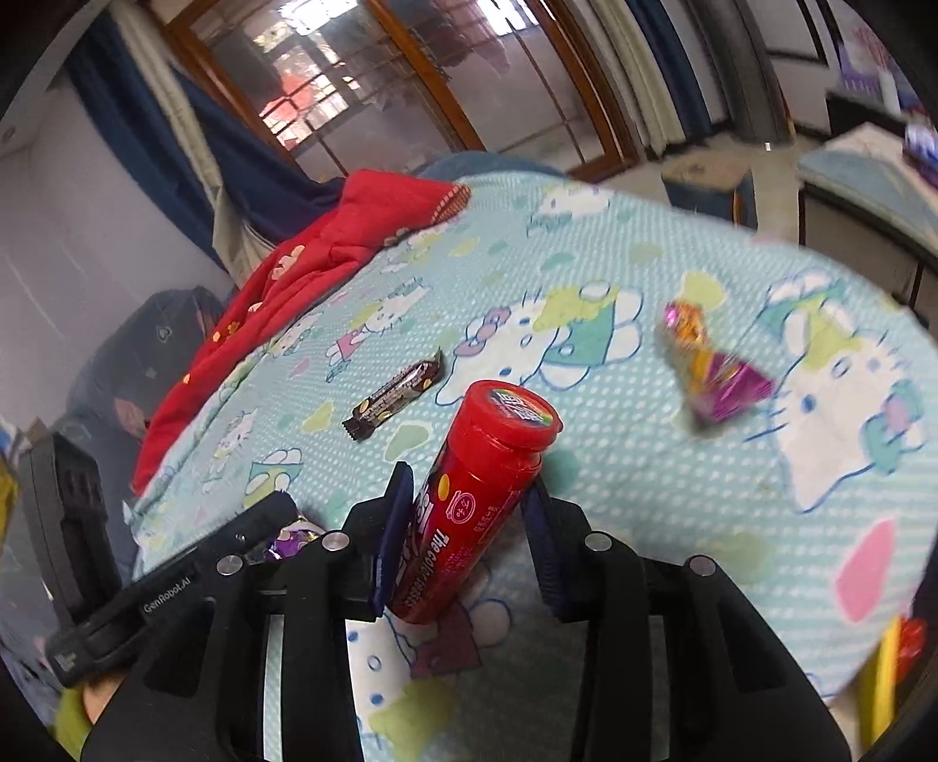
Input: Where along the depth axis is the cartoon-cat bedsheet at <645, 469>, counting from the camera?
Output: ~126 mm
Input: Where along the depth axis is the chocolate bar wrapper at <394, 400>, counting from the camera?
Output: ~226 mm
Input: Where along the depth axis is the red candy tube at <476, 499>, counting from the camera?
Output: ~98 mm
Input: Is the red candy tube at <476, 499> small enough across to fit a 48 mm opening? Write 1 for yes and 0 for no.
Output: 1
